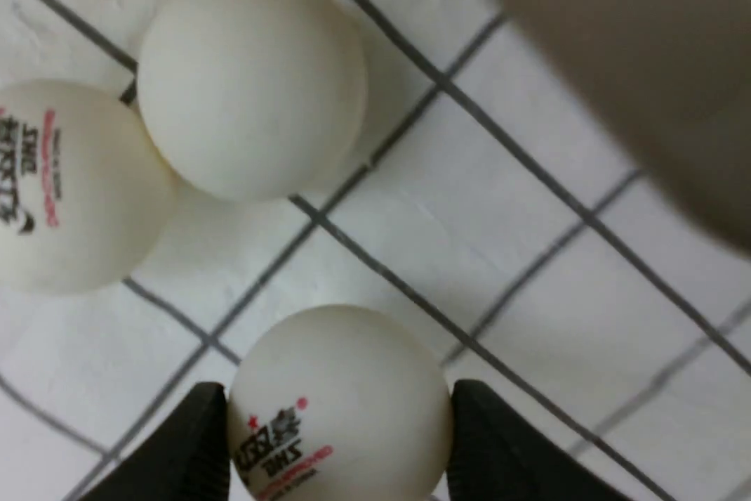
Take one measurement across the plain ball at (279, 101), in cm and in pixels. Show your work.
True size ~ 4.0 cm
Edge pixels: (138, 101), (366, 101)
Apparent size = 366 - 138 = 228 px
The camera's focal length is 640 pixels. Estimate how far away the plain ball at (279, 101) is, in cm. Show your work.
Distance from the camera = focal length * true size / apparent size = 640 * 4.0 / 228 = 11.2 cm
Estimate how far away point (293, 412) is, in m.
0.098
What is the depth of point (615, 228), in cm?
15.1
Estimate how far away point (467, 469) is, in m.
0.104
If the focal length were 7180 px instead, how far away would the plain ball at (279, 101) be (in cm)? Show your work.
Distance from the camera = focal length * true size / apparent size = 7180 * 4.0 / 228 = 126.0 cm
